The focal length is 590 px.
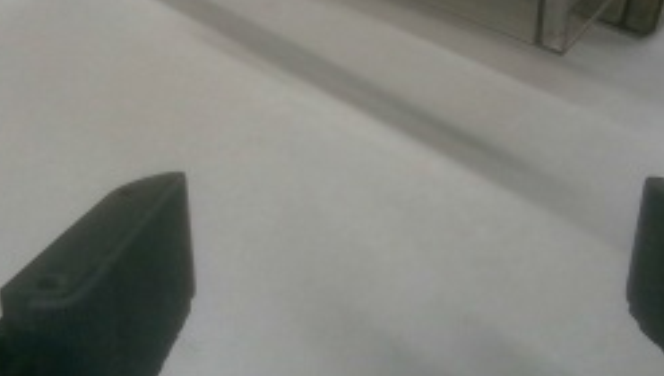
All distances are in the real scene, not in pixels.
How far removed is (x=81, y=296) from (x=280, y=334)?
0.089 m

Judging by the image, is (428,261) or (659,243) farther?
(428,261)

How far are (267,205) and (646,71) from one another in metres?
0.127

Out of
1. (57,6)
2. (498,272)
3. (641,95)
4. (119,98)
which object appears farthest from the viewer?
(57,6)

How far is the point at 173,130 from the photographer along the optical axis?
0.198 metres

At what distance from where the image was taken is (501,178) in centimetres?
16.6

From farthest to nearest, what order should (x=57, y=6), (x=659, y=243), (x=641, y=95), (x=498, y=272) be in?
(x=57, y=6), (x=641, y=95), (x=498, y=272), (x=659, y=243)

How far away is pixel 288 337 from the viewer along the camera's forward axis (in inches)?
5.80

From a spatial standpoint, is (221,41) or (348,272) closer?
(348,272)

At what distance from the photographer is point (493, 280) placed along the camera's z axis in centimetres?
14.8

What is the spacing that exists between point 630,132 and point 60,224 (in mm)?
172

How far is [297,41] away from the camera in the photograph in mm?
216

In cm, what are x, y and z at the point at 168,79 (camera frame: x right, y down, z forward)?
(-5.9, -4.0, 21.4)

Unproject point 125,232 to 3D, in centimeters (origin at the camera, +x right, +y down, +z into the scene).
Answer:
(-2.6, 0.6, 7.5)

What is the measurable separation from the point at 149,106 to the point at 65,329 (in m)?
0.155

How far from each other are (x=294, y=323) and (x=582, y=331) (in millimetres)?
69

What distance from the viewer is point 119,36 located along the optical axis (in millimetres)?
234

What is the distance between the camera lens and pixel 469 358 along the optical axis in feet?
0.450

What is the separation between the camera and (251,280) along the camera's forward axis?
15.9 centimetres

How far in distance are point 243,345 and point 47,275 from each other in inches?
3.43

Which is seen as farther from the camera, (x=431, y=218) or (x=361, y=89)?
(x=361, y=89)

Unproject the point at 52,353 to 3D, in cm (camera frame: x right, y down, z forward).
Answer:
(-2.9, 1.7, 6.2)

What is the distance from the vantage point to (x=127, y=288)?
7.3cm
